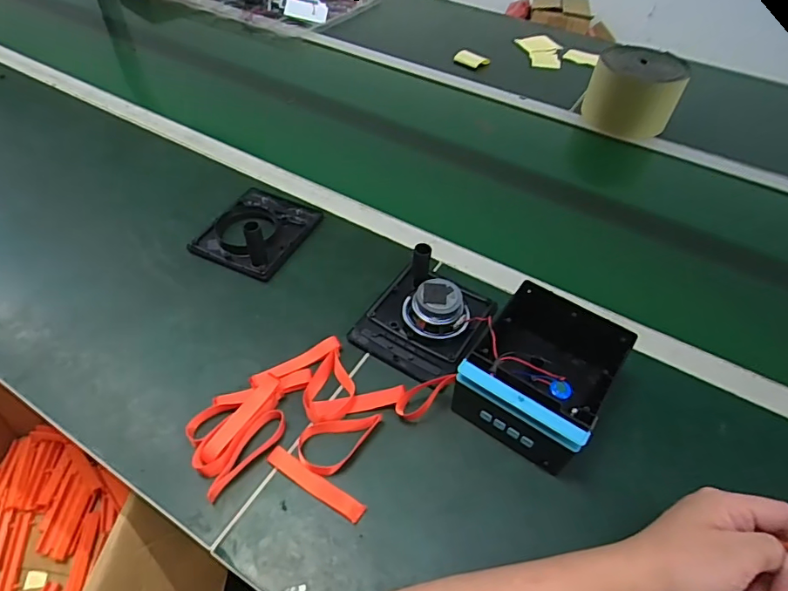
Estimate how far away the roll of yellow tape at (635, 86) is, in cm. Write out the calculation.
Opposite edges: (651, 49), (617, 137)
Physical span: about 16.7 cm
Span in pixels = sqrt((651 - 617)^2 + (137 - 49)^2) = 94 px
Focal length: about 490 px
Distance = focal length * physical span / span in pixels = 490 * 16.7 / 94 = 87.1 cm
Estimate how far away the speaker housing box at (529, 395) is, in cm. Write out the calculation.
Opposite edges: (574, 303), (504, 443)
Physical span: about 15.4 cm
Span in pixels = sqrt((574 - 504)^2 + (443 - 303)^2) = 157 px
Distance = focal length * physical span / span in pixels = 490 * 15.4 / 157 = 48.1 cm
